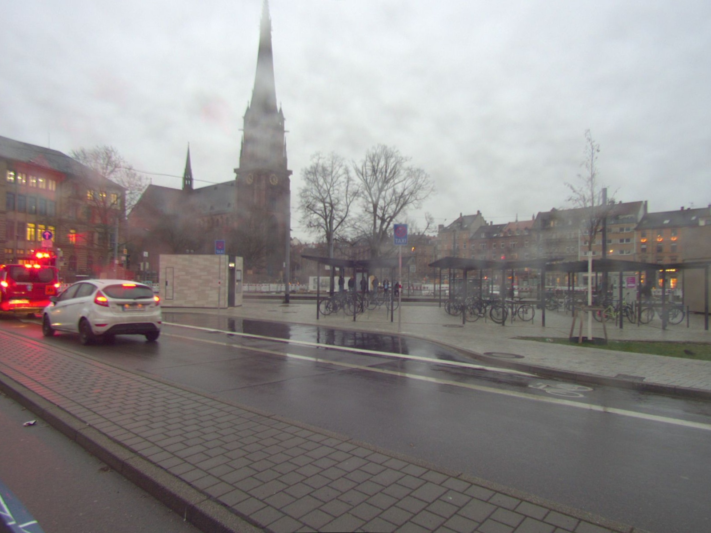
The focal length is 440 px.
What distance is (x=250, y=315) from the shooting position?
19.8 m

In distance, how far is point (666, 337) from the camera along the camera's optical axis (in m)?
14.6

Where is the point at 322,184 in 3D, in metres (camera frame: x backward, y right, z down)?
(-65.16, -4.86, -11.66)

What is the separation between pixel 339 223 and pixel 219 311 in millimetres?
44874

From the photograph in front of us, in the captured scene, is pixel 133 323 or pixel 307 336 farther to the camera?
pixel 307 336

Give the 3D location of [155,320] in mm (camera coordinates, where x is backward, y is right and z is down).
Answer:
(-10012, -4580, 1214)

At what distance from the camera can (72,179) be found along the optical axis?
211 feet

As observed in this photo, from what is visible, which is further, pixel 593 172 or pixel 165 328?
pixel 593 172

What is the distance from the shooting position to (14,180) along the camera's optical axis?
69502 mm

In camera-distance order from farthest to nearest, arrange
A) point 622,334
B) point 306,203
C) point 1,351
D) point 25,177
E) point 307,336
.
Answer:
point 25,177
point 306,203
point 622,334
point 307,336
point 1,351

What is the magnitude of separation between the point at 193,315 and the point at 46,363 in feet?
42.1

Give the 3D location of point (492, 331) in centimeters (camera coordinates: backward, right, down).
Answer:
(-1542, 470, 218)

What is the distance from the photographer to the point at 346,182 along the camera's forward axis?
67321mm

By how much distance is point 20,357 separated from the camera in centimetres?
738

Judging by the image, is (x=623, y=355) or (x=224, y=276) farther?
(x=224, y=276)

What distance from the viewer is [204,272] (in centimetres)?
2311

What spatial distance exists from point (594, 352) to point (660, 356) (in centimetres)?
123

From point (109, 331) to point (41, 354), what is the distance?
1636 mm

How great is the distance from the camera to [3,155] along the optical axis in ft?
227

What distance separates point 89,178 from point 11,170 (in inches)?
571

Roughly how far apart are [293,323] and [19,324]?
9.37 m

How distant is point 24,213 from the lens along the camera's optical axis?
71.0 meters

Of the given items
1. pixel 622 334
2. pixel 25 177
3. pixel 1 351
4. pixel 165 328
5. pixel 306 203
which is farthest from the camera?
pixel 25 177
